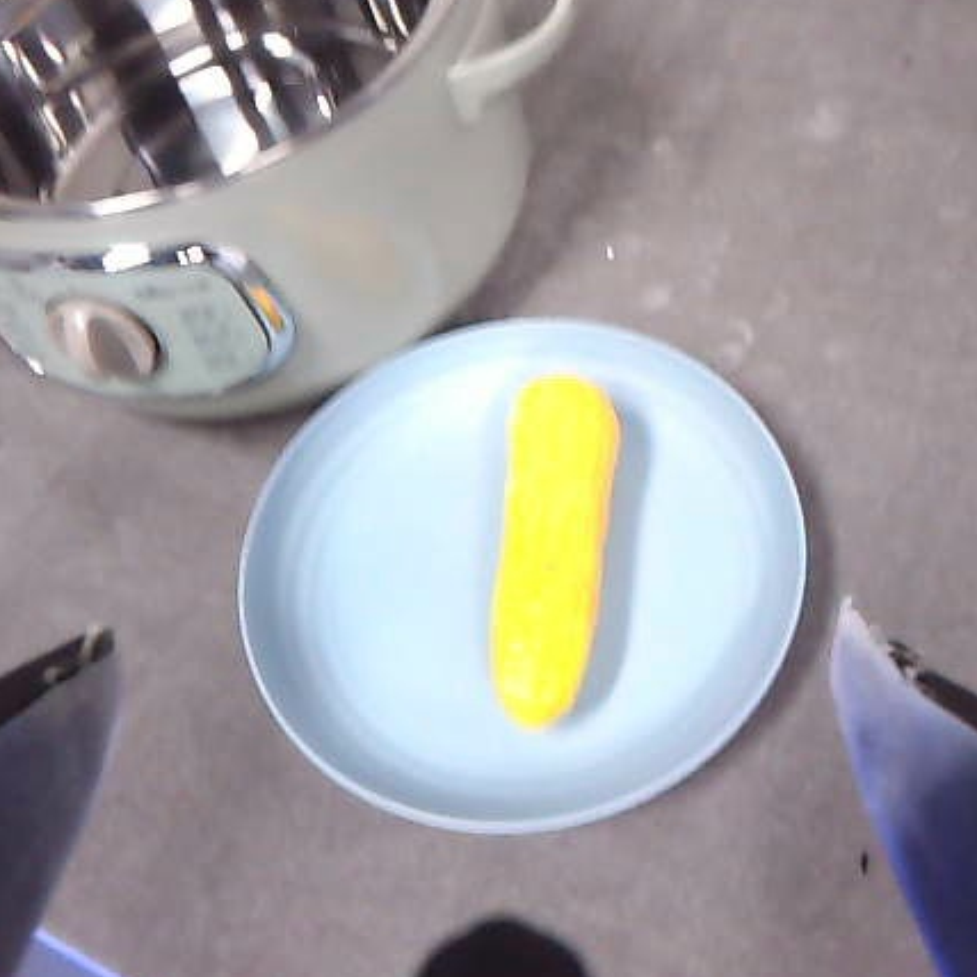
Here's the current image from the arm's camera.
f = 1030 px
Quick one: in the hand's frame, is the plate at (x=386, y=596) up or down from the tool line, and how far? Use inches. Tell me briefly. Shift 4.5 inches down.
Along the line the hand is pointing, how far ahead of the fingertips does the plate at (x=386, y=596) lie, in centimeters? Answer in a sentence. In the gripper's forward direction, the gap from the tips to the plate at (x=386, y=596) measures 22.0 centimeters.
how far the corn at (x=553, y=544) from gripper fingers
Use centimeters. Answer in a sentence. The Euclidean distance from the gripper fingertips to the corn at (x=553, y=544) is 21.4 centimeters.
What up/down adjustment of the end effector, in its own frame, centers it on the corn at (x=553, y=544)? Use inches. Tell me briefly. It's 3.2 inches down.
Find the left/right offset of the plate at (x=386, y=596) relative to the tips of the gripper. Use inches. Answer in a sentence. Relative to the jaws, the side-to-side position of the plate at (x=386, y=596) is 1.4 inches to the left.
